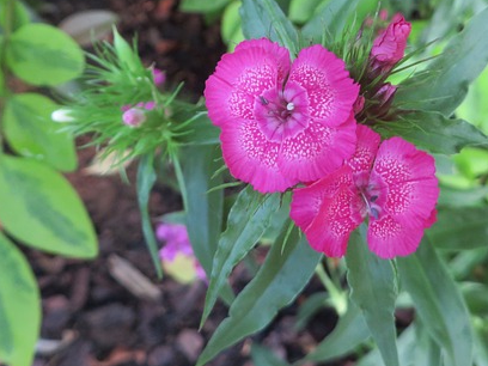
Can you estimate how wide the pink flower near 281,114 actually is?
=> ~0.027 metres
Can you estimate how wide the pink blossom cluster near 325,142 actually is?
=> ~0.046 metres
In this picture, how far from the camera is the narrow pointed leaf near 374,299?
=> ~0.172 metres
